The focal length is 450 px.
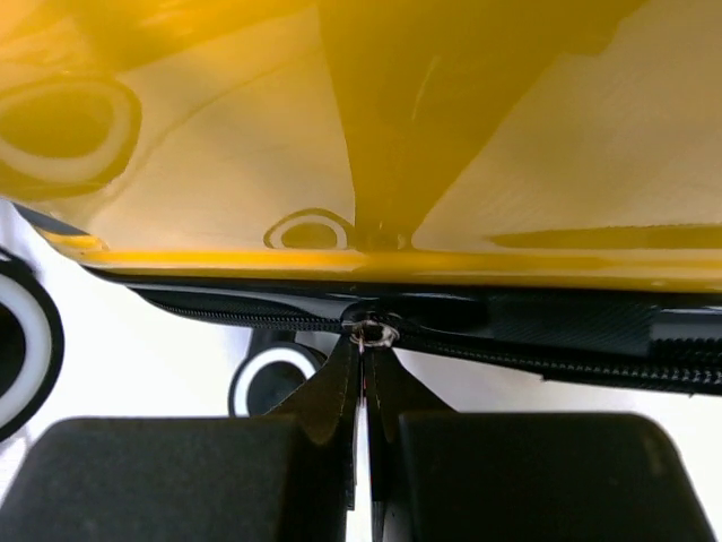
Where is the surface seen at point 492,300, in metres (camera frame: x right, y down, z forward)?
(0.032, 0.007, 0.109)

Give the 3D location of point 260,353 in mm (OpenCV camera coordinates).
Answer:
(-52, 43, 230)

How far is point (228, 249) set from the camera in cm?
12.8

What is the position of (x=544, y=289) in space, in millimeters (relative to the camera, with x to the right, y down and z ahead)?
(44, 4, 106)

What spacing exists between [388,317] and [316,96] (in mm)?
70

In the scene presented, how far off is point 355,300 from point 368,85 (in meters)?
0.070

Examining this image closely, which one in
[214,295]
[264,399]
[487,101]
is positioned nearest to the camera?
[487,101]

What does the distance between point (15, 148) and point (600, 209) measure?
0.126 m

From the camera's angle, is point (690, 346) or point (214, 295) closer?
point (690, 346)

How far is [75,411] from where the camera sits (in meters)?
0.357

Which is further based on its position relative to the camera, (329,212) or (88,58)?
(329,212)

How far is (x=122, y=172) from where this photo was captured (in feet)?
0.338

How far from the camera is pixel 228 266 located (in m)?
0.135

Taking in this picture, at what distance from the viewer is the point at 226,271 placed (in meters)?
0.137

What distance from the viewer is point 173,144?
9.0 centimetres

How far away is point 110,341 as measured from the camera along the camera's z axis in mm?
364

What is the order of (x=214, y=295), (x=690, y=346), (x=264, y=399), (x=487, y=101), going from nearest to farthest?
1. (x=487, y=101)
2. (x=690, y=346)
3. (x=214, y=295)
4. (x=264, y=399)

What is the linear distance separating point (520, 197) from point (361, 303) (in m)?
0.058

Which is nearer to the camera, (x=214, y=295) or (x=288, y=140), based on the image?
(x=288, y=140)

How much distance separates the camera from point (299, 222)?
0.350 feet

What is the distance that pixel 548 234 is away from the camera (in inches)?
3.52

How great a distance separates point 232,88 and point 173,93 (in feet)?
0.039

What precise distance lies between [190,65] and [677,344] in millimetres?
109
